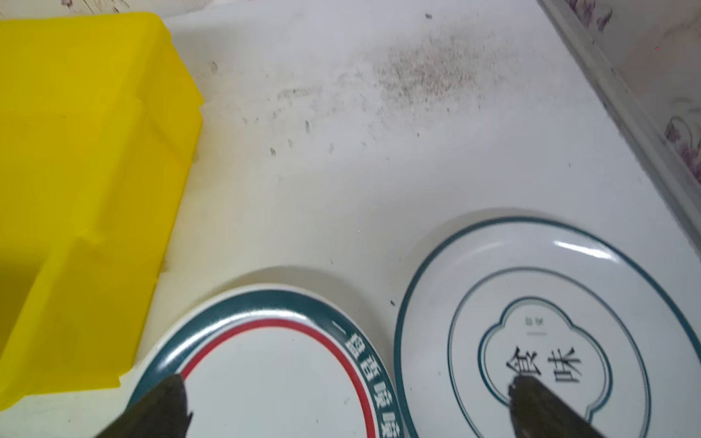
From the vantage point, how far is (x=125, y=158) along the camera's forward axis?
0.655 ft

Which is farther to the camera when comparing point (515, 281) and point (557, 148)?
point (557, 148)

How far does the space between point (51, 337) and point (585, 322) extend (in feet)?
1.02

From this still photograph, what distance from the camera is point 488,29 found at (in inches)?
13.39

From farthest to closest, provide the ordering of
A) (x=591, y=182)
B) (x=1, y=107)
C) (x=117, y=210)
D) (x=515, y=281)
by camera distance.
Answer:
(x=1, y=107) → (x=591, y=182) → (x=515, y=281) → (x=117, y=210)

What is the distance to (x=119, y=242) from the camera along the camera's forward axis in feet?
0.72

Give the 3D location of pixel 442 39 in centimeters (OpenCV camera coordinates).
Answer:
(9.5, -17.4, 34.1)

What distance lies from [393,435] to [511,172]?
202 mm

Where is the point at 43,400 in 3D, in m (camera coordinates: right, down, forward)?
(-0.215, 0.118, 0.240)

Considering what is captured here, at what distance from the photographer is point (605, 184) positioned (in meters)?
0.27

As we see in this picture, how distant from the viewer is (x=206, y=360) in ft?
0.79

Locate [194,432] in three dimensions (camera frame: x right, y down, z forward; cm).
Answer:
(-10.3, 13.0, 22.8)

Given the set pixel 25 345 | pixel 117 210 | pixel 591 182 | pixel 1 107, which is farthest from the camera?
pixel 1 107

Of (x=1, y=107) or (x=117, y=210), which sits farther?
(x=1, y=107)

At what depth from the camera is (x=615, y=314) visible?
23.4 centimetres

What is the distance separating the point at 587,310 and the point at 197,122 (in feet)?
1.13

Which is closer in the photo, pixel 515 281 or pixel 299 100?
pixel 515 281

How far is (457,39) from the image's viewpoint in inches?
13.32

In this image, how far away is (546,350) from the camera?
23.0cm

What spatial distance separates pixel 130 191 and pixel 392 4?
32.0cm

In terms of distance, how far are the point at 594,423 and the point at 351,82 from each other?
0.31 meters

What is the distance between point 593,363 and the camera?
0.737 feet

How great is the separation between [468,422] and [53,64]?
1.326 feet
